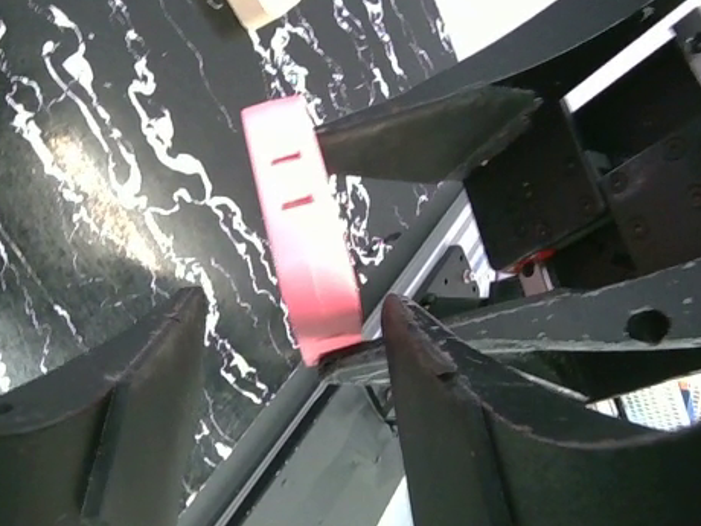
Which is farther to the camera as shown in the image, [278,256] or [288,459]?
[288,459]

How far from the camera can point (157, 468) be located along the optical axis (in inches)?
3.62

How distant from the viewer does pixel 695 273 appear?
5.65 inches

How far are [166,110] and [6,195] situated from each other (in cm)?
11.7

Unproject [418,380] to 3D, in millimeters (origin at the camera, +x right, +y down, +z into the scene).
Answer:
(11, 20, 104)

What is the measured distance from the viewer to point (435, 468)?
3.64 inches

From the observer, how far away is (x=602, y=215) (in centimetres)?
18.7

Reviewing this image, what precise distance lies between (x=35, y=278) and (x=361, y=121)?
214 millimetres

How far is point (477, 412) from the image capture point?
0.079 metres

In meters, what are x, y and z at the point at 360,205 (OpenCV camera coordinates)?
(0.008, -0.051, 0.517)

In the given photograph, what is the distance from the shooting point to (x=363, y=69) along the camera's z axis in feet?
1.741

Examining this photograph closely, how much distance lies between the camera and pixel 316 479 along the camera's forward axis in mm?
454

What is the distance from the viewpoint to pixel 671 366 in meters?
0.161

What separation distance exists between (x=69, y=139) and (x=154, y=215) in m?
0.068

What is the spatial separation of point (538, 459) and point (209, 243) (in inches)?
13.95

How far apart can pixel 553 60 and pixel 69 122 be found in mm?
262

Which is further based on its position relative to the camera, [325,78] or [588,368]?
[325,78]

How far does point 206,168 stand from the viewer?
391 mm

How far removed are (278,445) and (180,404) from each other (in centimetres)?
34.7

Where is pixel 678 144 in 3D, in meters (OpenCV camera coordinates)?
(0.089, -0.032, 0.166)

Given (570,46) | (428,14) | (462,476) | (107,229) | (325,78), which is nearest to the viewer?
(462,476)

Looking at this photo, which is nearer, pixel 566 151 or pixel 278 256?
pixel 278 256

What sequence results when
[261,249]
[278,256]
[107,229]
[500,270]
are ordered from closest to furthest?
[278,256]
[500,270]
[107,229]
[261,249]
